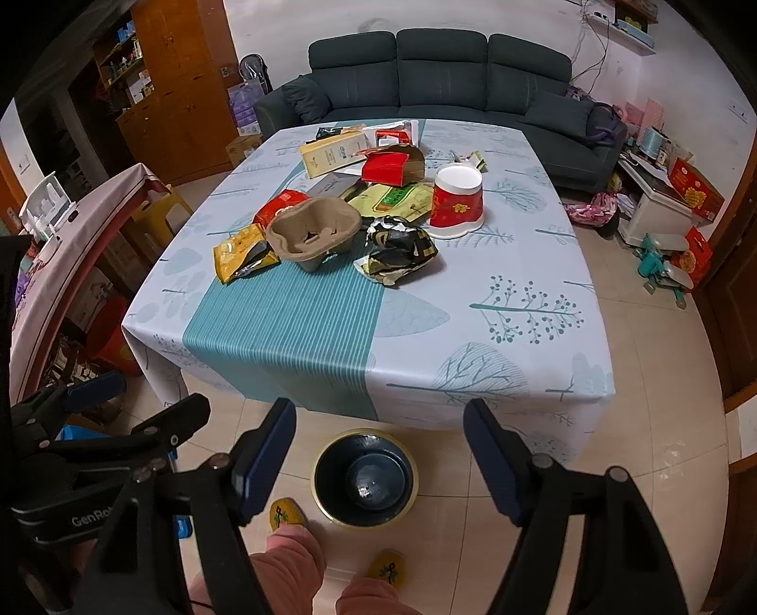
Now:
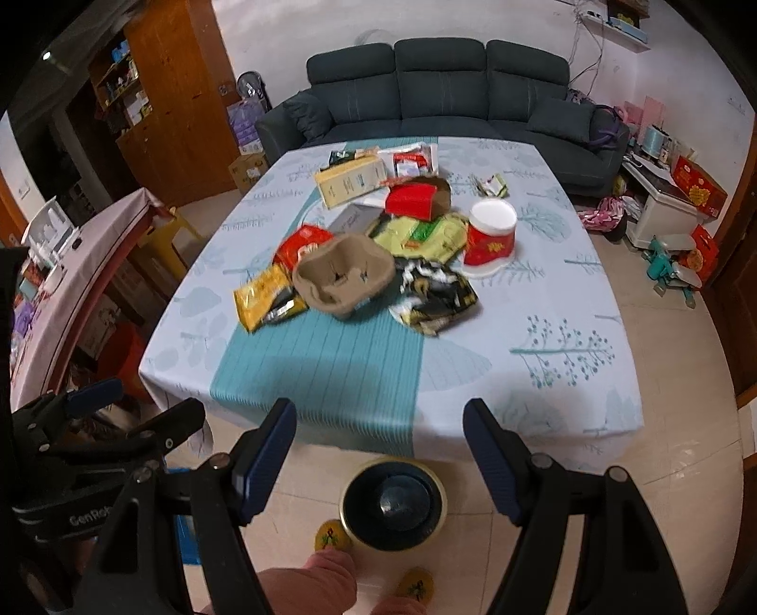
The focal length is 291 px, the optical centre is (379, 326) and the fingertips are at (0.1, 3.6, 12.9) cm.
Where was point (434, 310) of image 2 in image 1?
[392, 260]
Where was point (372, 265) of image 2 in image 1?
[340, 223]
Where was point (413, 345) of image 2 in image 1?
[372, 294]
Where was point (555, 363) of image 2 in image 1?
[517, 320]
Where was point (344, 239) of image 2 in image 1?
[317, 200]
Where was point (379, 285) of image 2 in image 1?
[343, 238]
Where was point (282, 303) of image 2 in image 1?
[256, 258]
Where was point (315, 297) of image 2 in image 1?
[284, 248]
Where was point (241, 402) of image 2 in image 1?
[209, 348]
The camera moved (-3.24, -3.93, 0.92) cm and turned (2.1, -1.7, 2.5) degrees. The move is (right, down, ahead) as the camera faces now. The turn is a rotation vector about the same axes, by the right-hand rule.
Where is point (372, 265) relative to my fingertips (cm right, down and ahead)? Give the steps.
Same point in image 1: (340, 223)
Lens distortion: too large to triangulate
Depth ~ 31.8 cm
Right of the camera = (x - centre x) * depth / focal length = (372 - 379) * 31.8 / 291 = -0.8 cm
Down from the camera = (y - centre y) * depth / focal length = (265 - 326) * 31.8 / 291 = -6.7 cm
From the fingertips = (right, down, depth) - fingertips = (-0.8, -6.7, 31.8) - (0.1, 3.6, 12.9) = (-0.9, -10.3, 18.9) cm
Between the fingers? no
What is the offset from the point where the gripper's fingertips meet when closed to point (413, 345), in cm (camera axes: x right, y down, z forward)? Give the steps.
Same point in image 1: (372, 294)
Lens distortion: small
With the camera's turn undone = (372, 294) rotated by (-2.1, 1.7, -2.5) degrees = (379, 305)
Disparity in y = 305 - 345 = -40 px
Pixels from centre = 305 - 326 = -21 px
Depth = (focal length * move down - pixels from centre * move ahead) / disparity = (291 * (-3.93) - (-21) * 0.92) / (-40) = (-1143.63 - (-19.32)) / (-40) = -1124.31 / (-40) = 28.1 cm
Right of the camera = (x - centre x) * depth / focal length = (413 - 379) * 28.1 / 291 = 3.3 cm
Down from the camera = (y - centre y) * depth / focal length = (345 - 326) * 28.1 / 291 = 1.8 cm
From the fingertips = (right, down, depth) - fingertips = (3.3, 1.8, 28.1) - (0.1, 3.6, 12.9) = (3.2, -1.8, 15.2) cm
Between the fingers? no
